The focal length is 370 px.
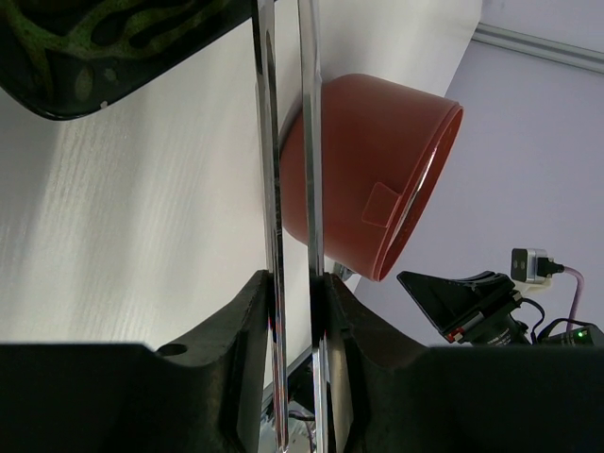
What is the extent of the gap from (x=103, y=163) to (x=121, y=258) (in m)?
0.051

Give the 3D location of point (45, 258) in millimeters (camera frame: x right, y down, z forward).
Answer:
(-99, 11, 140)

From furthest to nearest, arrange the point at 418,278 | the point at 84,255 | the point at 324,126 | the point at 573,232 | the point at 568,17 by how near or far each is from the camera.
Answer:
1. the point at 573,232
2. the point at 568,17
3. the point at 418,278
4. the point at 324,126
5. the point at 84,255

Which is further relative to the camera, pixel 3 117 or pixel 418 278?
pixel 418 278

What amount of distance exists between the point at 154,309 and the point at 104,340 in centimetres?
3.3

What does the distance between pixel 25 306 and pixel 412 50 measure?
1.460ft

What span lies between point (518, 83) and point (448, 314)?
0.610 m

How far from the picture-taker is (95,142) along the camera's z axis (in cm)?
13.6

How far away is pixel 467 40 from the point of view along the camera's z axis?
2.327ft

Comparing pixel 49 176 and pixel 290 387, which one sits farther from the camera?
pixel 290 387

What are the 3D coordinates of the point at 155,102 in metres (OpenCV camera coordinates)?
(-0.061, -0.053, 0.151)

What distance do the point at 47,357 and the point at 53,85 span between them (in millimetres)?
86

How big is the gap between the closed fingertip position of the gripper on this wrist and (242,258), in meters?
0.146

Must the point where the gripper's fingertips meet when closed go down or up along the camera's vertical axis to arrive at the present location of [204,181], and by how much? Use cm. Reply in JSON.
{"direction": "up", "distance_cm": 4.6}

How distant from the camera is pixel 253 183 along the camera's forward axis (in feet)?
0.823

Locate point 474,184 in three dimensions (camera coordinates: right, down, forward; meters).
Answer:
(0.387, -0.103, 0.829)

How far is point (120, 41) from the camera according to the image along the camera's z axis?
10.6 cm

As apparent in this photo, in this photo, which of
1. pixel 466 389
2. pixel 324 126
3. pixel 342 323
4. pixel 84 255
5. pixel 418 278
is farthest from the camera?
pixel 418 278

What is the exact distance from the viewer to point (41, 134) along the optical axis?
0.118m

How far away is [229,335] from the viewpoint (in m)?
0.080

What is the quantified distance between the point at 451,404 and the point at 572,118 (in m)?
0.928

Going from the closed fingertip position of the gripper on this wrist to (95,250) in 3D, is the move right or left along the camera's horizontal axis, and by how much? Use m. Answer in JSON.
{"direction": "left", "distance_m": 0.088}

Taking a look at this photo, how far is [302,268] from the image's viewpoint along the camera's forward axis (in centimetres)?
43.9

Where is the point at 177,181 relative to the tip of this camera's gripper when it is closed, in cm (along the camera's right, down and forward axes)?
(-6.1, -4.4, 3.6)

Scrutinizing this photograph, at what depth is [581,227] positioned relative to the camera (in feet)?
2.472

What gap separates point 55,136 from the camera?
122 millimetres

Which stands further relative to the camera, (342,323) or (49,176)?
(49,176)
